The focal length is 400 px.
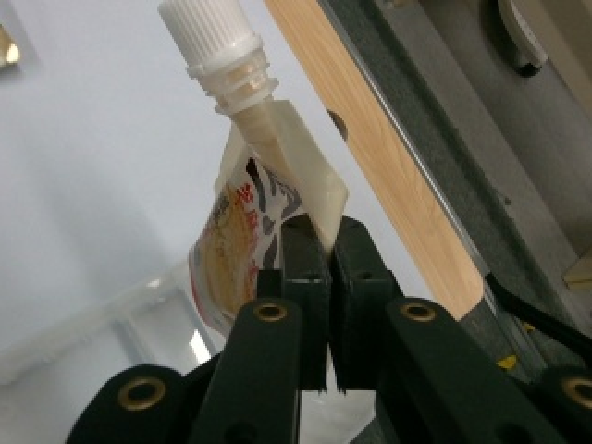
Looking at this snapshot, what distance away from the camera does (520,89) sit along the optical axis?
1.603m

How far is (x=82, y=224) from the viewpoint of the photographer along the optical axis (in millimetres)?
296

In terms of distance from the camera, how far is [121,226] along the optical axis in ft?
1.007

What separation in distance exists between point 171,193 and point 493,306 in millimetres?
1179

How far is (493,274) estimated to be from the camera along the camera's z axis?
50.27 inches

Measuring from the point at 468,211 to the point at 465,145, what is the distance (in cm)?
24.5

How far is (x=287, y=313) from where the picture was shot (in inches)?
2.73

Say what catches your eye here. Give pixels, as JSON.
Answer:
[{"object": "spouted pouch", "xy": [250, 222]}, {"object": "clear plastic tub", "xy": [78, 356]}]

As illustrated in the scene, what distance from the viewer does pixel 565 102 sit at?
1.697 m

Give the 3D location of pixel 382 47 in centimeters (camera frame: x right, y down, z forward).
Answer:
(29.4, -60.0, 138.2)

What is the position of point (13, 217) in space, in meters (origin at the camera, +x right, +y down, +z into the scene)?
(-0.202, -0.003, 0.280)

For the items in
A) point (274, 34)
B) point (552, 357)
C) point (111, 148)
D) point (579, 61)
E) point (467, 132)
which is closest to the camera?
point (111, 148)

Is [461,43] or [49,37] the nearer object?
[49,37]

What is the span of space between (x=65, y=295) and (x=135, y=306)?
4.8cm

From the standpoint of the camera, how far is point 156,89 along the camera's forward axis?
1.149ft

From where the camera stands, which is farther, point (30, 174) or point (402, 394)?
point (30, 174)

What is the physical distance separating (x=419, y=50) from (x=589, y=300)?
1058 millimetres

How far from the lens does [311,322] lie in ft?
0.256
